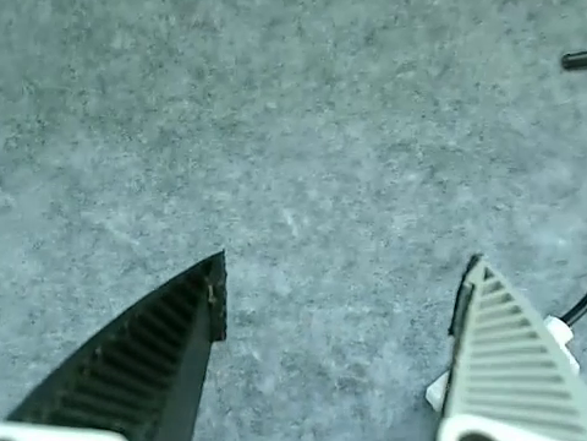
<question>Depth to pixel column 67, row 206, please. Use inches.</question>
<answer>8 in</answer>
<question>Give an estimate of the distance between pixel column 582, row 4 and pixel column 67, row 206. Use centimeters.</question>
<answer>20 cm</answer>
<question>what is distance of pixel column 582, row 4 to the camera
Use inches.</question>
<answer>8 in</answer>
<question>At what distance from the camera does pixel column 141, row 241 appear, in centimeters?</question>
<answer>20 cm</answer>
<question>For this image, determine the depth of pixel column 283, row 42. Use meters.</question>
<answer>0.20 m</answer>
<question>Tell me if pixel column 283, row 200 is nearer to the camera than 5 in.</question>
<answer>no</answer>
